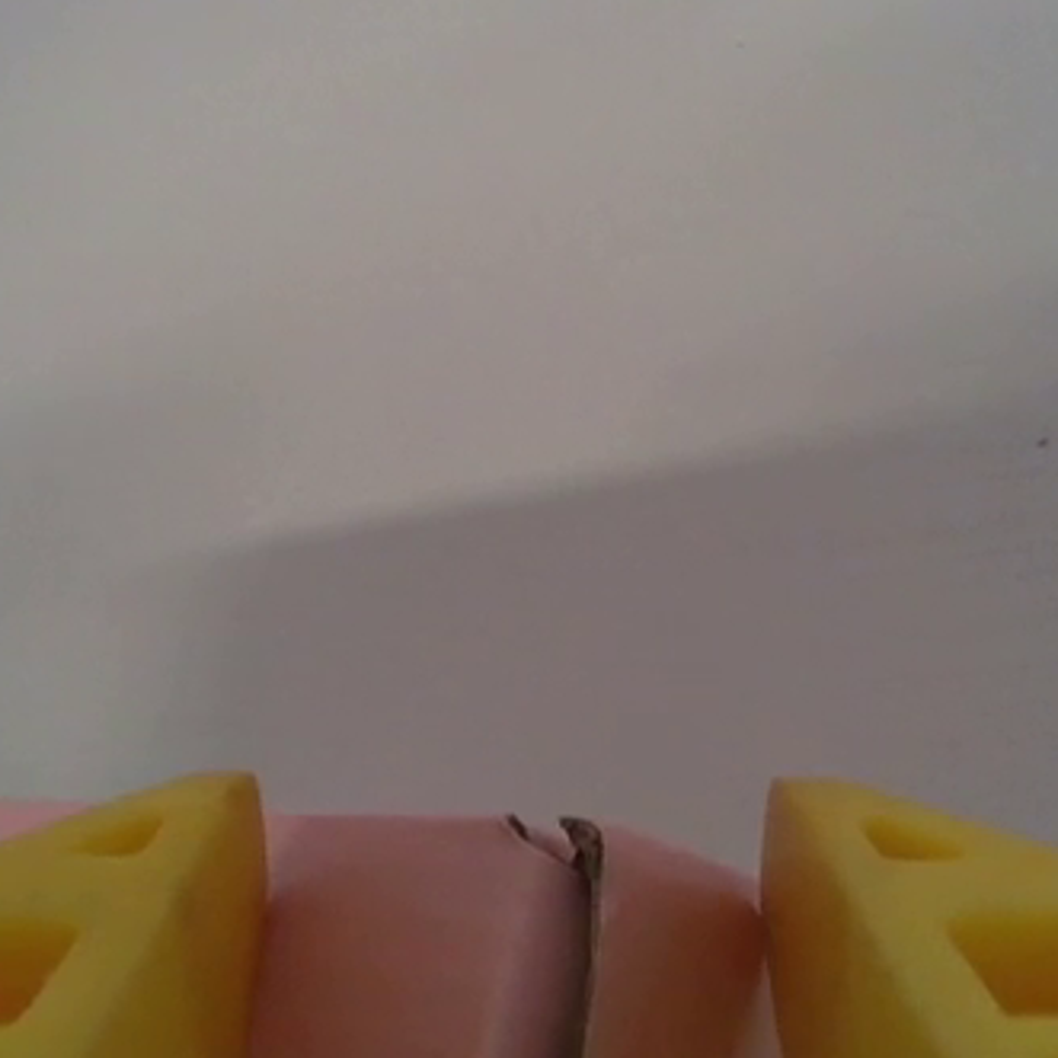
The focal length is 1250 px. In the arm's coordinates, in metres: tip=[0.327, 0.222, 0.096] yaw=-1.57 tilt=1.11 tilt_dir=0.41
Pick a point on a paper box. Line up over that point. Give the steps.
Paper box: pixel (452, 995)
Spot straight below the gripper: (533, 827)
Offset right in the image ~ 0.002 m
Offset up in the image ~ -0.011 m
Image right, in the arm's axes = (cos(yaw), sin(yaw)) = (cos(-1.57), sin(-1.57)) = (0.001, -1.000)
Image up, in the arm's axes = (-sin(yaw), cos(yaw)) = (1.000, 0.001)
Move = offset right * image right + offset up * image up = 0.002 * (0.001, -1.000) + (-0.011) * (1.000, 0.001) = (-0.011, -0.002) m
Goal = tip + move = (0.327, 0.222) + (-0.011, -0.002) = (0.316, 0.220) m
Distance to move = sqrt((-0.011)**2 + (-0.002)**2) = 0.011 m
Lined up before moving (within 0.02 m)? 0.011 < 0.02, so yes
